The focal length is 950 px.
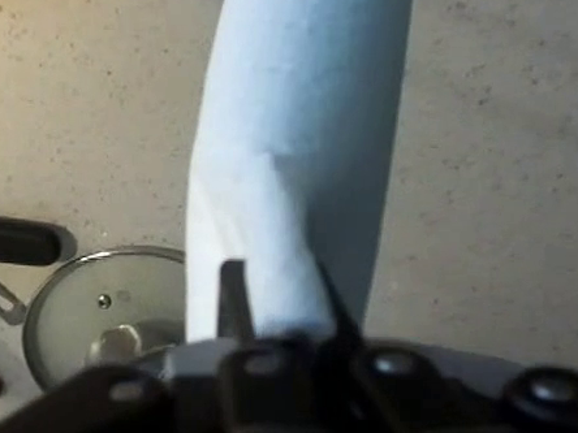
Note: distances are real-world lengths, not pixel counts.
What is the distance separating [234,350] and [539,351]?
586 millimetres

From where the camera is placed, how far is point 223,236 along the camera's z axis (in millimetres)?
172

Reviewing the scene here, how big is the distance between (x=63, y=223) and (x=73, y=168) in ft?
0.143

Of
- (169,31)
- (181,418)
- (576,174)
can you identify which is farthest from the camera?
(576,174)

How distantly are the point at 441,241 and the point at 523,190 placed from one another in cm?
5.8

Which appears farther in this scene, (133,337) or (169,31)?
(133,337)

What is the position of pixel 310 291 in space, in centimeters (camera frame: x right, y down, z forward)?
(0.3, 1.2, 15.5)

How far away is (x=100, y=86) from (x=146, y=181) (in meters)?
0.071

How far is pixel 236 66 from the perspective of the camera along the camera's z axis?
19.2cm

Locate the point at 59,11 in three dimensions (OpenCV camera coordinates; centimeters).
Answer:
(-13.5, -12.2, 55.2)

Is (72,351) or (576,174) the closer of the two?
(576,174)

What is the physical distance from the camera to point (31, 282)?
0.645 metres

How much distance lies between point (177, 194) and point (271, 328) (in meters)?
0.478

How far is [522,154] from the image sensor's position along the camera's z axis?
24.06 inches

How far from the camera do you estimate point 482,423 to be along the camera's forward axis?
115mm

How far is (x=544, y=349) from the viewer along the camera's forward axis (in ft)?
2.256

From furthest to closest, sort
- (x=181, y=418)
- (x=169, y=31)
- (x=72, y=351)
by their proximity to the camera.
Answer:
(x=72, y=351) → (x=169, y=31) → (x=181, y=418)

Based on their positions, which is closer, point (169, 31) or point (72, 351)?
point (169, 31)

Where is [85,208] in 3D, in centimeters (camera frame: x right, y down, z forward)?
(-13.4, -0.5, 62.1)

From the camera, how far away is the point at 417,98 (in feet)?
1.933

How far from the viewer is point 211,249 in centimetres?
17.5

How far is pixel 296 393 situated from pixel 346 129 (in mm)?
73

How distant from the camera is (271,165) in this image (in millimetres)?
174
